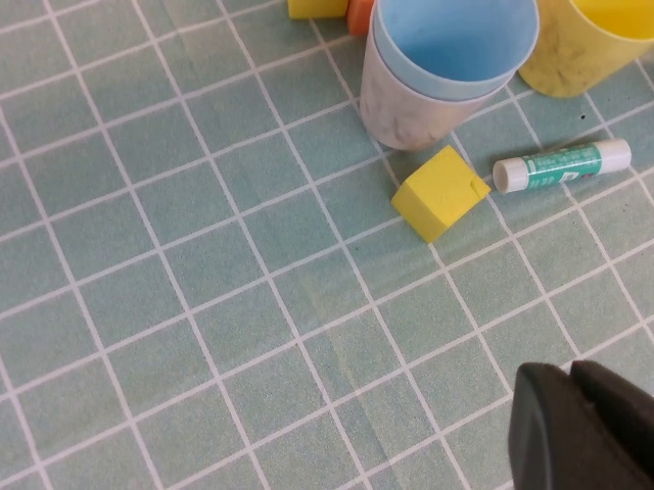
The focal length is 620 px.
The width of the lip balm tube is 1.8 cm.
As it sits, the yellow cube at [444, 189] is 3.7 cm tall.
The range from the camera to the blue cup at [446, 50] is 34.8 cm.
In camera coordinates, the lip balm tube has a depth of 37.3 cm.
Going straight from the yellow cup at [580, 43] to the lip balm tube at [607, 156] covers 7.3 cm.
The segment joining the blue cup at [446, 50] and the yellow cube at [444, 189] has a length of 8.0 cm.
